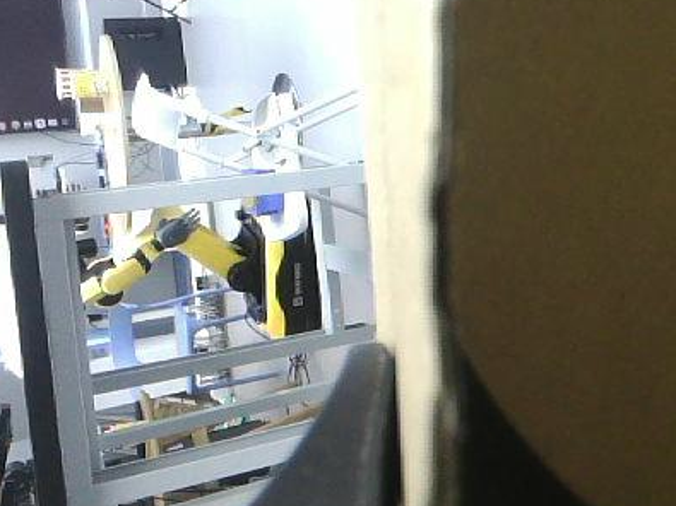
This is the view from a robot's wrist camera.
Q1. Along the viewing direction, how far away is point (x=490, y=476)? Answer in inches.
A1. Somewhere near 3.2 inches.

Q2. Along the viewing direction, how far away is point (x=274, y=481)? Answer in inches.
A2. Somewhere near 3.3 inches.

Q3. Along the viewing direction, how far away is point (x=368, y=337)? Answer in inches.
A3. Somewhere near 121.6 inches.

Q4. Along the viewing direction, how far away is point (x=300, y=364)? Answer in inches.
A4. Somewhere near 143.1 inches.

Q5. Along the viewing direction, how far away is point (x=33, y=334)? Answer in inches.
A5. Somewhere near 62.1 inches.

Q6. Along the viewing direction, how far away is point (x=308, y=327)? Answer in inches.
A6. Somewhere near 136.5 inches.

